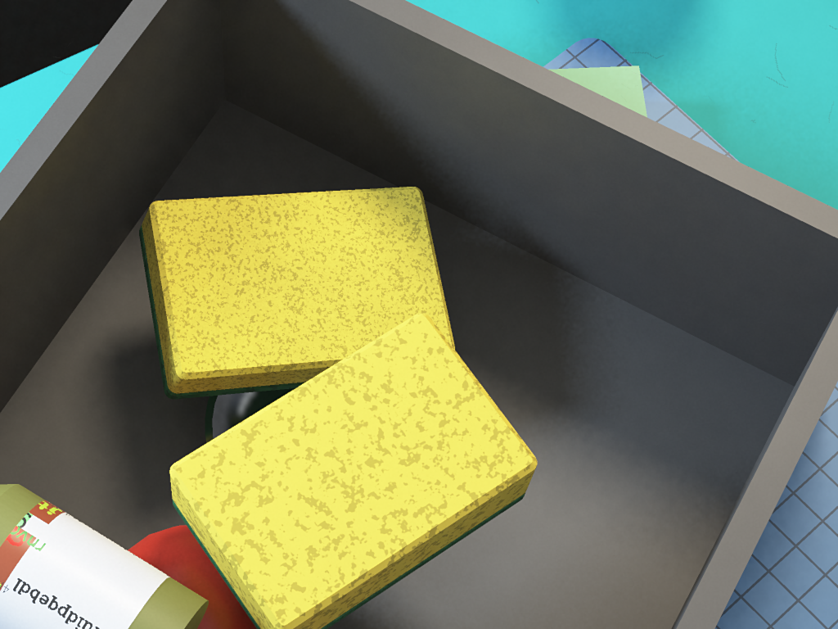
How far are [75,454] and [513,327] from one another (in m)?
0.19

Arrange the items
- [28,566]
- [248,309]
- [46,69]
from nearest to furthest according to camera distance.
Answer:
[28,566] < [248,309] < [46,69]

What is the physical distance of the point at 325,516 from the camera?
26.26 inches

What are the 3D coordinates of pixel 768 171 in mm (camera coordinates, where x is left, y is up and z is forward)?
(-155, 64, 877)

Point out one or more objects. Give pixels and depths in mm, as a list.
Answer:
- sponge [352, 480]: 673 mm

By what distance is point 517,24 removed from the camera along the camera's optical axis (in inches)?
35.62

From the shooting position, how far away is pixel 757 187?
731 mm

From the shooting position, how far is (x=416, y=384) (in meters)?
0.69

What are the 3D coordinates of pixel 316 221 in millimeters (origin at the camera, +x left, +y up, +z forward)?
(41, 37, 783)

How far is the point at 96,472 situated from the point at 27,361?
54 mm

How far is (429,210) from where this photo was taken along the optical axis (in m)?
0.85

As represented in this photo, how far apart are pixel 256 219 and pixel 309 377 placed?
6.6cm

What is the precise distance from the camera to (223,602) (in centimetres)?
68.7

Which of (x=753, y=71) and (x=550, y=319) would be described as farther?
(x=753, y=71)

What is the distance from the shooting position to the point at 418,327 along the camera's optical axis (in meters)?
0.70

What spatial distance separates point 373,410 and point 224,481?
0.06m

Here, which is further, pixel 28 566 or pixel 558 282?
pixel 558 282

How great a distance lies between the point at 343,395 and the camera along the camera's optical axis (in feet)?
2.25
